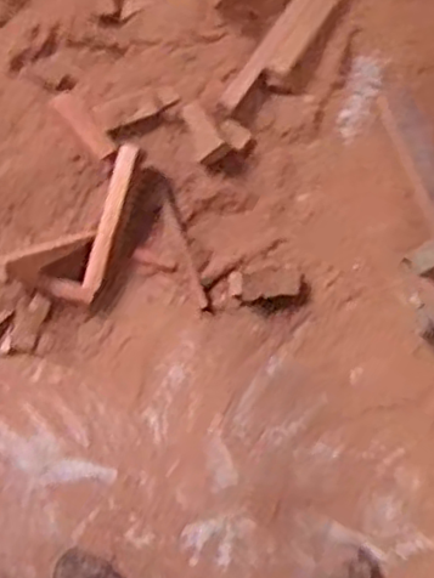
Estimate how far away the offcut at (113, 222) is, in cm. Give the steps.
Opposite edges: (132, 143), (87, 302)
True size ≈ 29.3 cm
Apparent size = √((132 - 87)² + (302 - 143)²) = 165 px
Focal length ≈ 780 px
Distance = focal length · true size / apparent size = 780 · 29.3 / 165 = 138.5 cm
